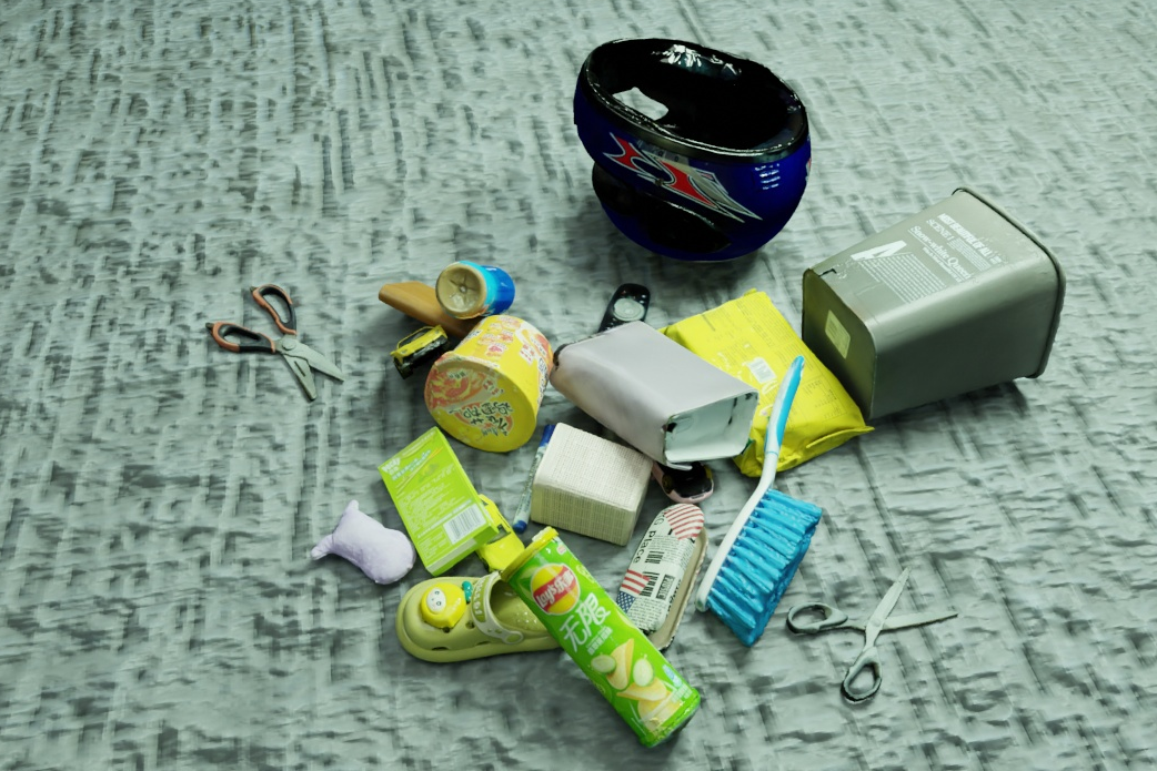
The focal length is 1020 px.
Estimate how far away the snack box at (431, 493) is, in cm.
112.0
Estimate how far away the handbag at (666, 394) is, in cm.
114.2
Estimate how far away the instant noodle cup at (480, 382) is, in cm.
118.9
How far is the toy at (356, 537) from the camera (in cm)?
110.0
